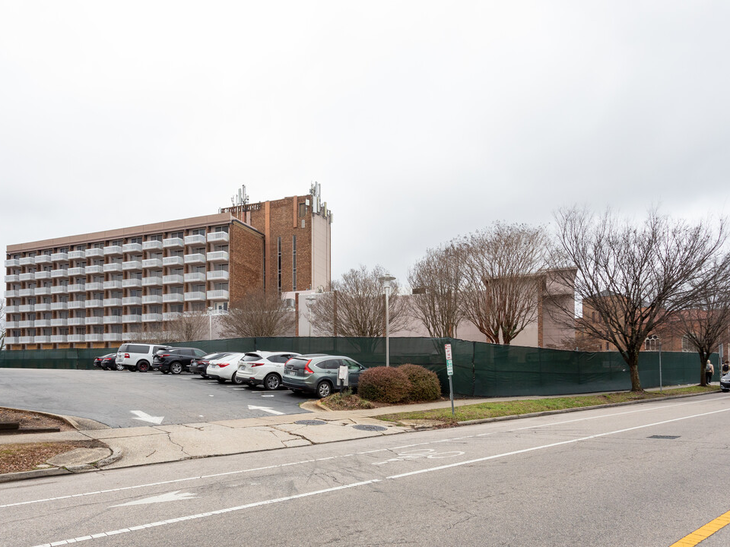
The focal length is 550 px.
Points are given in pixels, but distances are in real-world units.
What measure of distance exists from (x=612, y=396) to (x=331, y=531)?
2327cm

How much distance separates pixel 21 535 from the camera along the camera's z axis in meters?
5.37

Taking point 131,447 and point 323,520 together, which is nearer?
point 323,520

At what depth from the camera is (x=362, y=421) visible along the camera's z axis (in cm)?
1522

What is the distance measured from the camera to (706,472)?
26.5 ft

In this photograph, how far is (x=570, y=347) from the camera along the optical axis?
132 ft

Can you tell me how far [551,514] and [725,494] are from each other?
8.34ft

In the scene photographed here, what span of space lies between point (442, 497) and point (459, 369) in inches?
605

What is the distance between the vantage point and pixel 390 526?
18.3ft

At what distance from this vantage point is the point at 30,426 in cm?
1203

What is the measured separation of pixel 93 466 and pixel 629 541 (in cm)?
832

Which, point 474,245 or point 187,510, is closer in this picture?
point 187,510

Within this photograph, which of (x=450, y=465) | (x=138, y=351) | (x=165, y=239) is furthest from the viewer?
(x=165, y=239)

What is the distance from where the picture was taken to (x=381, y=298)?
41.7 m

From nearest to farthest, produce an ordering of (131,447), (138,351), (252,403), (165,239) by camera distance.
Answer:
(131,447), (252,403), (138,351), (165,239)

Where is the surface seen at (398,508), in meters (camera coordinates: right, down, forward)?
(0.37, 2.66, 6.25)

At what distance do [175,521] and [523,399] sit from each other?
17661mm

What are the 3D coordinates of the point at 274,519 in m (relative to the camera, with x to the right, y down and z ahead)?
(-0.96, 2.60, 5.83)

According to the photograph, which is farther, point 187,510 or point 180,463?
point 180,463

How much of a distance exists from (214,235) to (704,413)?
6606 centimetres

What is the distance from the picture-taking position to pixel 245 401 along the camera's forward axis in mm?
18684

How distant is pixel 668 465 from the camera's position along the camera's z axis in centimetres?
865

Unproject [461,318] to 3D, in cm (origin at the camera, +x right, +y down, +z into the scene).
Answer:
(655, 308, 3761)
